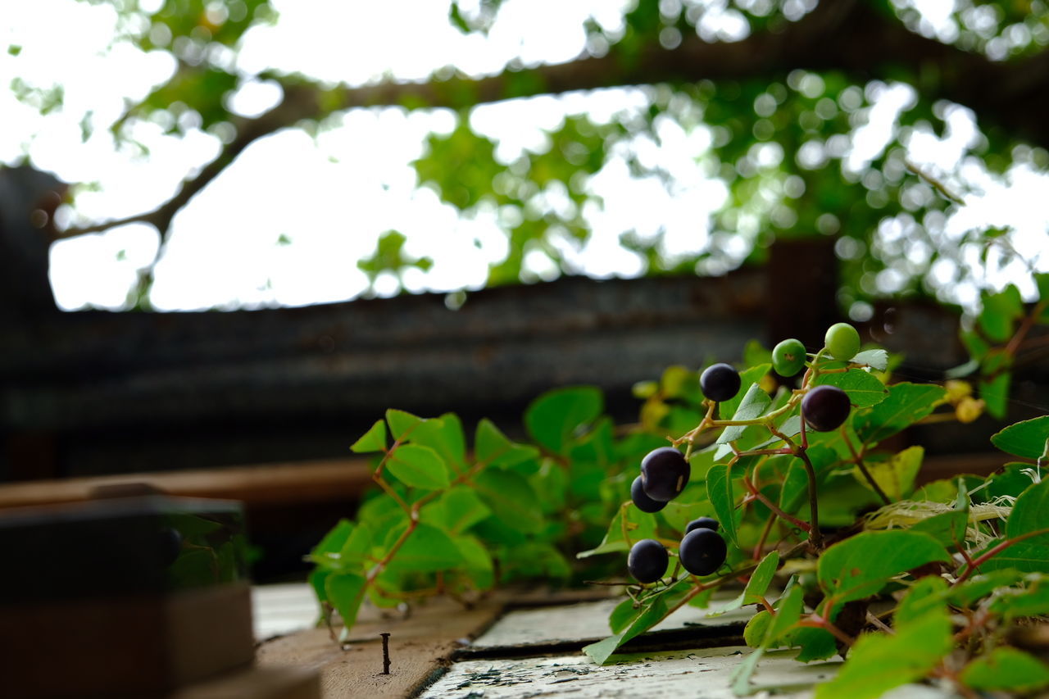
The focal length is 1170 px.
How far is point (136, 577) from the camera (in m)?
0.187
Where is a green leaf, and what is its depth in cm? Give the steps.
Pixel: (874, 561)
Edges: (819, 578), (940, 544)
Apparent span = sqrt((940 - 819)^2 + (578 - 544)^2) = 126 px
Actual span ≈ 2.4 cm
Distance from the camera = focal length * actual span / apparent span = 1170 * 2.4 / 126 = 22.3 cm
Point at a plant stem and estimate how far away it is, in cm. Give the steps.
Pixel: (864, 468)
Edges: (842, 425), (887, 504)
Apparent span = sqrt((887 - 842)^2 + (504 - 425)^2) = 91 px
Actual span ≈ 2.3 cm
Distance from the camera = focal length * actual span / apparent span = 1170 * 2.3 / 91 = 29.6 cm
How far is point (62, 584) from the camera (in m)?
0.187
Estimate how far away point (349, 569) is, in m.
0.340
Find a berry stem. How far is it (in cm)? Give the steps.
Pixel: (812, 497)
Edges: (802, 427), (819, 548)
Apparent span = sqrt((819 - 802)^2 + (548 - 427)^2) = 122 px
Actual span ≈ 2.7 cm
Distance from the camera = focal length * actual span / apparent span = 1170 * 2.7 / 122 = 25.9 cm
